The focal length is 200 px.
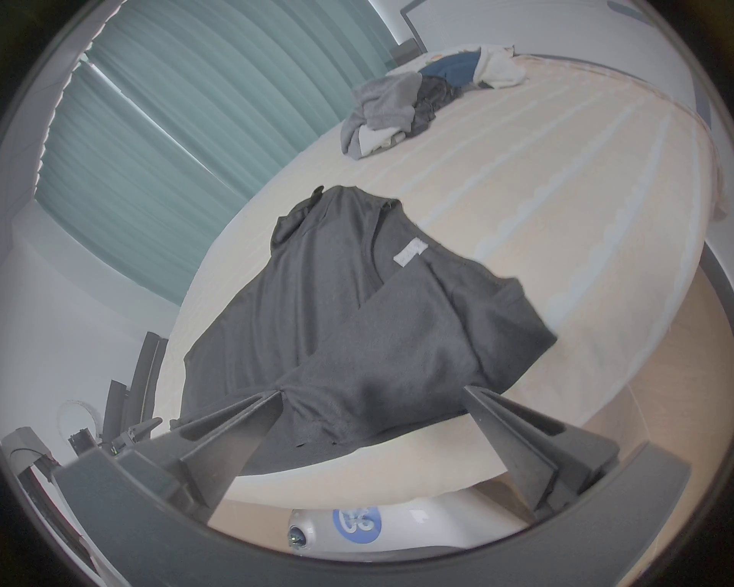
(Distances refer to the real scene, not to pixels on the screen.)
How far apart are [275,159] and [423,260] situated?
65.45 inches

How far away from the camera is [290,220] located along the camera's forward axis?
1.194ft

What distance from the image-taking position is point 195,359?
373 millimetres

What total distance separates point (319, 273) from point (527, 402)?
0.246 metres

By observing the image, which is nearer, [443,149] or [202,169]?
[443,149]

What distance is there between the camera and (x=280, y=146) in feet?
3.950

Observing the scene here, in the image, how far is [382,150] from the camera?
353 mm

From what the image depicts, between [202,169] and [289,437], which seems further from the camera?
[202,169]

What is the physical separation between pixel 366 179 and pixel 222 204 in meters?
1.694

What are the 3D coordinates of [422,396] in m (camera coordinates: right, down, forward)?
(0.037, 0.068, 0.118)

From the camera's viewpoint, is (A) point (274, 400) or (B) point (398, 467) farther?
(B) point (398, 467)

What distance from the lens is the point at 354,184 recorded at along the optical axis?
0.338 meters

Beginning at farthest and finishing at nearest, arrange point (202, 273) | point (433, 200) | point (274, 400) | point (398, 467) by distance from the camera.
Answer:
1. point (202, 273)
2. point (433, 200)
3. point (398, 467)
4. point (274, 400)

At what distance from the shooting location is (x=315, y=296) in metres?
0.234

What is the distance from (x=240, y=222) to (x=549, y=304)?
1178 mm

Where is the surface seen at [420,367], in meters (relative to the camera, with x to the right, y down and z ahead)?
(0.036, 0.050, 0.126)

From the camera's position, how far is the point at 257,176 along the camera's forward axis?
130.7 cm

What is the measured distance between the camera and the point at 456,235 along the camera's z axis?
0.174 metres

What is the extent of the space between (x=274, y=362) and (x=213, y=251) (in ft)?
4.145

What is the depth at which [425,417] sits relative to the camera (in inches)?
4.55

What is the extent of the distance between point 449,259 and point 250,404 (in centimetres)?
17.4

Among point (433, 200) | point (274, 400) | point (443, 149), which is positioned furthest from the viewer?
point (443, 149)

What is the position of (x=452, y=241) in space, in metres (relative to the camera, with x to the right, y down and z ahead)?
(0.081, -0.049, 0.174)
